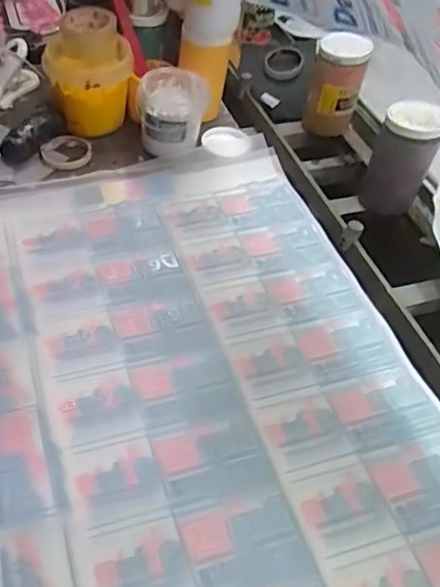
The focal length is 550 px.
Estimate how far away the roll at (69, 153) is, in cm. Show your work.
Opposite edges: (40, 153), (92, 153)
Physical size ≈ 9.6 cm
Size in pixels = 92 − 40 = 52 px
Distance = focal length × physical size / size in pixels = 550 × 9.6 / 52 = 101.5 cm
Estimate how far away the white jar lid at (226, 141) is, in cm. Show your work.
Opposite edges: (200, 140), (252, 143)
Physical size ≈ 9.9 cm
Size in pixels = √((252 − 200)² + (143 − 140)²) = 52 px
Distance = focal length × physical size / size in pixels = 550 × 9.9 / 52 = 104.7 cm
